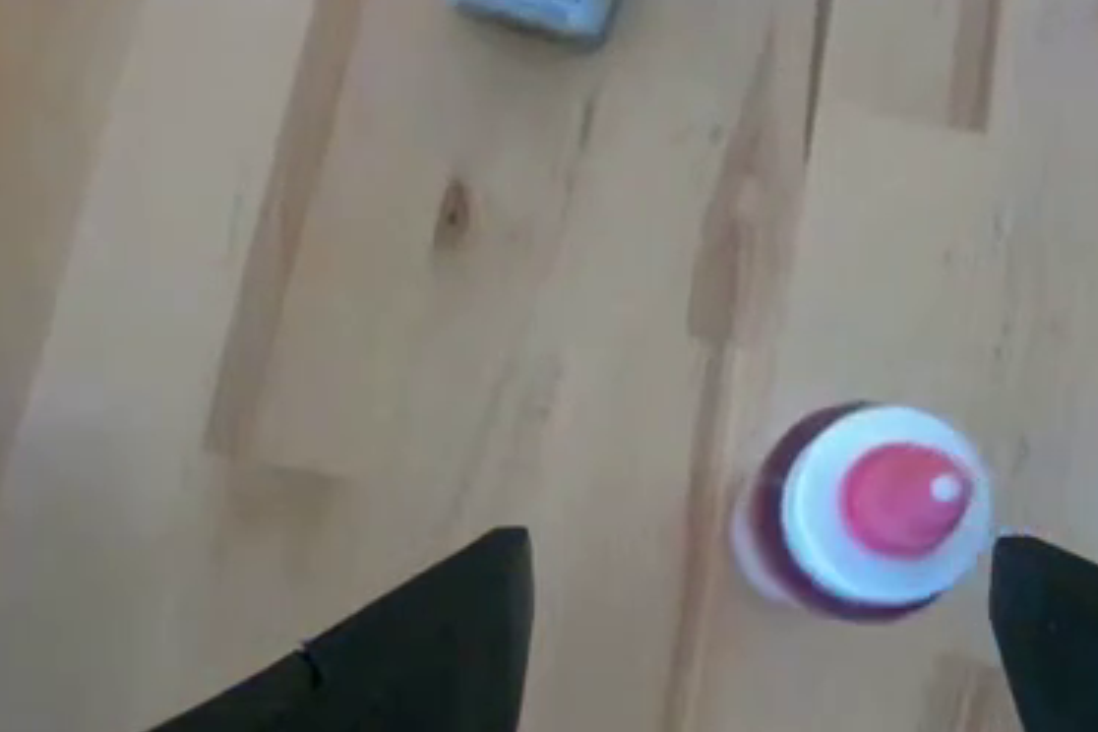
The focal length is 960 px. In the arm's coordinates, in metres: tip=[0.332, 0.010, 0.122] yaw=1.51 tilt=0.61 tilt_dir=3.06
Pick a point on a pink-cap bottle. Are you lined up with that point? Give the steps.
Pink-cap bottle: at (875, 512)
Spot straight below the gripper: (717, 615)
Offset right in the image ≈ 0.015 m
Offset up in the image ≈ 0.009 m
Image right, in the arm's axes = (cos(yaw), sin(yaw)) = (cos(1.51), sin(1.51)) = (0.061, 0.998)
Image up, in the arm's axes = (-sin(yaw), cos(yaw)) = (-0.998, 0.061)
Move = offset right × image right + offset up × image up = 0.015 × (0.061, 0.998) + 0.009 × (-0.998, 0.061) = (-0.008, 0.016) m
New position = tip + move = (0.332, 0.010) + (-0.008, 0.016) = (0.324, 0.026) m
Distance to move = √((-0.008)² + 0.016²) = 0.018 m
Lined up (within 0.02 m)? 0.018 < 0.02, so yes
